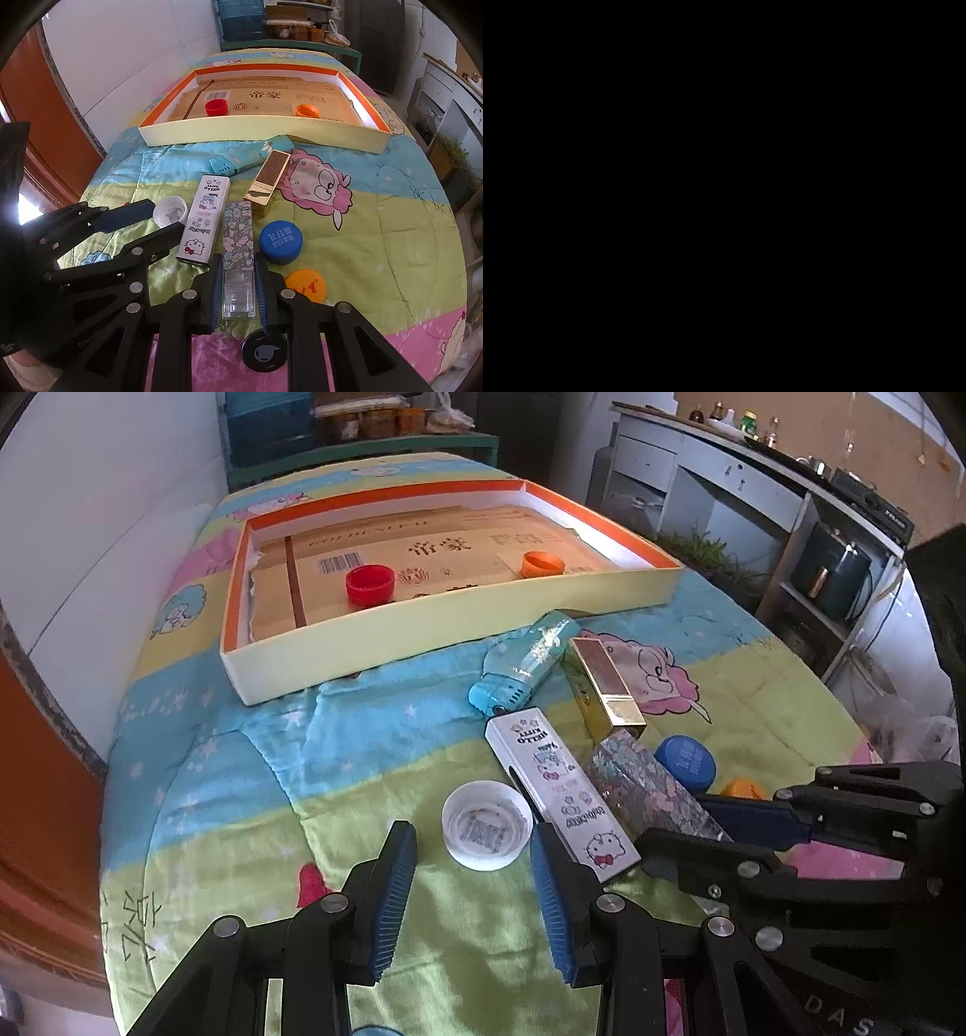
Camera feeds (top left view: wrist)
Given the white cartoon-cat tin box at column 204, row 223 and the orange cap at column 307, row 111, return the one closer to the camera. white cartoon-cat tin box
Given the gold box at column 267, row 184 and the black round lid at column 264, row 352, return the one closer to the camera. black round lid
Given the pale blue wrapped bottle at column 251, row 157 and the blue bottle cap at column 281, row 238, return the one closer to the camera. blue bottle cap
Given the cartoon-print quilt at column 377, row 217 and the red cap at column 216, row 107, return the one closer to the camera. cartoon-print quilt
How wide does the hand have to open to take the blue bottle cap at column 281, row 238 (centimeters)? 3
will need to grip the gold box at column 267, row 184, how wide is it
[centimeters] 2
